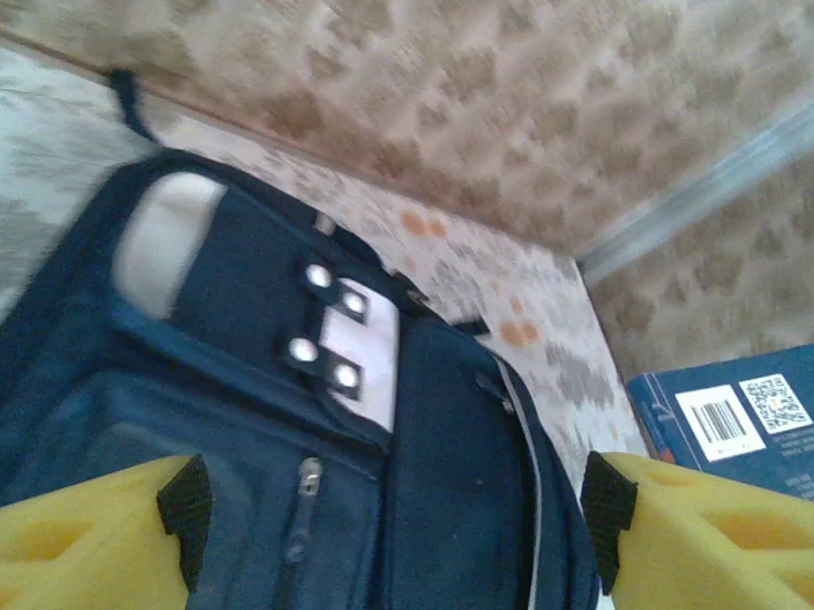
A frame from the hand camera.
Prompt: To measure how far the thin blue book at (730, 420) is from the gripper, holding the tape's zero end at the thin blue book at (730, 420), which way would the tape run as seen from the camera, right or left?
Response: left

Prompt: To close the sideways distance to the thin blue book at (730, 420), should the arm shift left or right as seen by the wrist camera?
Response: right

